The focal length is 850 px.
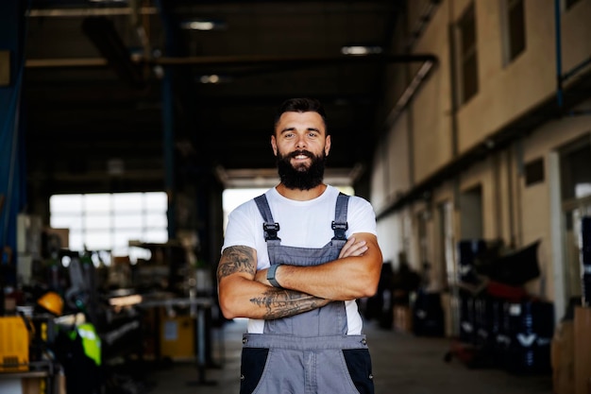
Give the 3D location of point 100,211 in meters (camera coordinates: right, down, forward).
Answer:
(-7.49, 0.54, 32.84)

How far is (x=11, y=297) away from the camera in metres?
5.81

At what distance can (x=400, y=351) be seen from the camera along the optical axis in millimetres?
12953

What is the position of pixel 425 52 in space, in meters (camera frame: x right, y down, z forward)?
(2.50, -2.78, 16.45)

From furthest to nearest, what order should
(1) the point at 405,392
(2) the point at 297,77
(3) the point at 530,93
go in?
(2) the point at 297,77 > (3) the point at 530,93 > (1) the point at 405,392

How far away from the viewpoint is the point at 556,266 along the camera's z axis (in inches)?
378

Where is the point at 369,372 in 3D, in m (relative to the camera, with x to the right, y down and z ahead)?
(0.21, 0.51, 2.46)

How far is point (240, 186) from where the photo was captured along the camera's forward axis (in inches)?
1307

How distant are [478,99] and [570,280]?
3.83 m

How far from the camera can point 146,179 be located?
3114 cm

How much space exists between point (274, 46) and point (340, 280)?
17.7m

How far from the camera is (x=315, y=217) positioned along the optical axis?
2508mm

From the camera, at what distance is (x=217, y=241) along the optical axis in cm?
3044

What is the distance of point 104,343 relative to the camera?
8.00 m

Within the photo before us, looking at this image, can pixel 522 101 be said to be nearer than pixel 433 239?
Yes

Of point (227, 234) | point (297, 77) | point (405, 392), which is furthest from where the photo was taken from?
point (297, 77)

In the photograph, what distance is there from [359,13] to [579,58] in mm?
11244

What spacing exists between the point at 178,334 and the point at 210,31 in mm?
9574

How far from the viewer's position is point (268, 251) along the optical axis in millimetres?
2516

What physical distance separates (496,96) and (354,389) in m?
9.56

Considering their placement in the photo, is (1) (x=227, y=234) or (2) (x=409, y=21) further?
(2) (x=409, y=21)

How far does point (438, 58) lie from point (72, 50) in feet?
27.7
